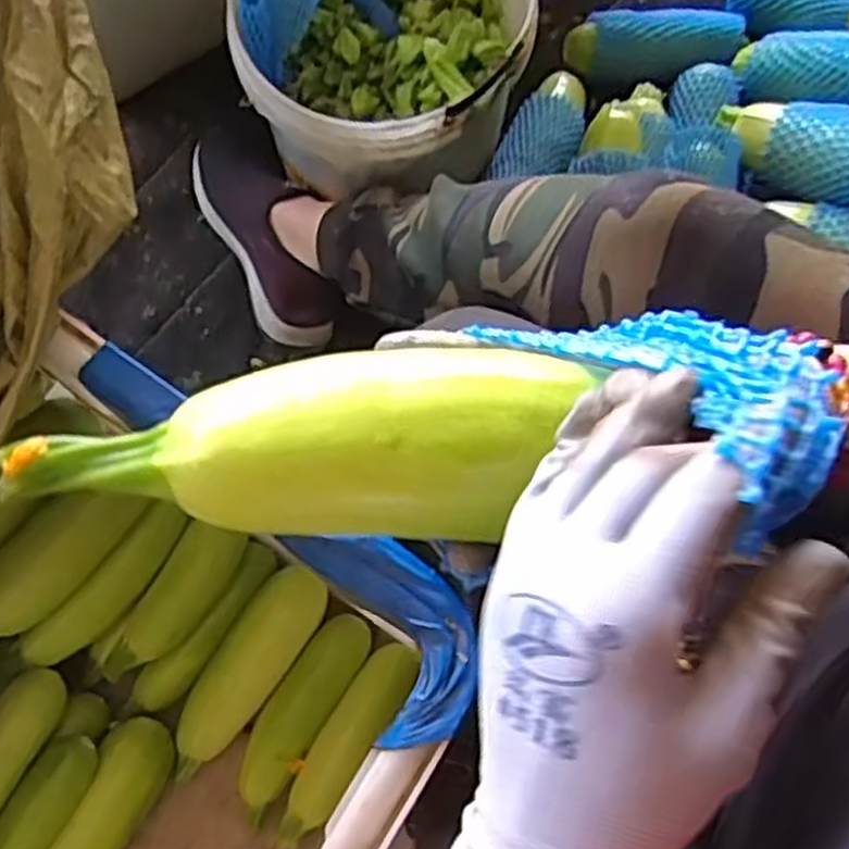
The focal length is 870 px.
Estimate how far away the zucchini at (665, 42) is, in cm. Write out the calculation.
Edges: (562, 47), (744, 43)
Actual size ≈ 19.4 cm
Apparent size = √((744 - 562)² + (47 - 43)²) = 182 px
Distance from the camera = focal length × actual size / apparent size = 870 × 19.4 / 182 = 92.7 cm
